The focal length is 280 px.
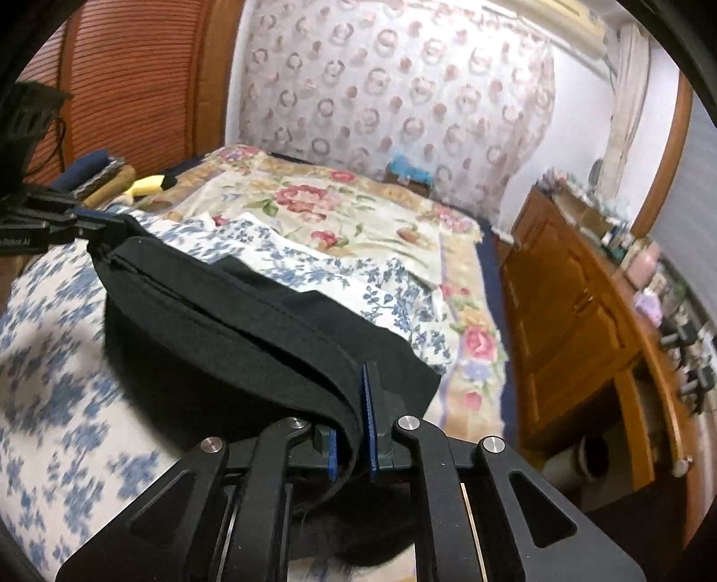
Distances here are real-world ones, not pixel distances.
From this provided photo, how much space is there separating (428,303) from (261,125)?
201.1 cm

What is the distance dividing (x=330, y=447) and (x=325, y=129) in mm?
2128

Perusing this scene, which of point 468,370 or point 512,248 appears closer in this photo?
point 468,370

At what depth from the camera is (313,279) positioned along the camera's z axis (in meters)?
0.307

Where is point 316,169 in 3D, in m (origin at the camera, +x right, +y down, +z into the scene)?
(-0.175, -0.648, 1.287)

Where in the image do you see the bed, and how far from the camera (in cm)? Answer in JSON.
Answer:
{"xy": [489, 269], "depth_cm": 98.5}

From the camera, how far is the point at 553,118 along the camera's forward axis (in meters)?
1.201

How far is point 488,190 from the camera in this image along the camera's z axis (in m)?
1.684

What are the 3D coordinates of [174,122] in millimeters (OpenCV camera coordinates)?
(-833, -825, 910)

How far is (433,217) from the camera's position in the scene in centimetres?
116.6

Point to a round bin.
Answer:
[578, 457]

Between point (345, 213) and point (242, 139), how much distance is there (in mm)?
1637

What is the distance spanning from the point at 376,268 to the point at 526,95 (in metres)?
1.757

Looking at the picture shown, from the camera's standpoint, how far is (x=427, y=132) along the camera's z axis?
5.254 ft

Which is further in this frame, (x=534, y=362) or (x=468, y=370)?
(x=534, y=362)

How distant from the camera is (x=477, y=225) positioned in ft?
4.035

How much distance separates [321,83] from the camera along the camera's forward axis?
5.011ft

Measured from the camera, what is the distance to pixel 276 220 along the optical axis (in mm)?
885

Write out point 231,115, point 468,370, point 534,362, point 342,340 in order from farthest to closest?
point 231,115, point 534,362, point 468,370, point 342,340
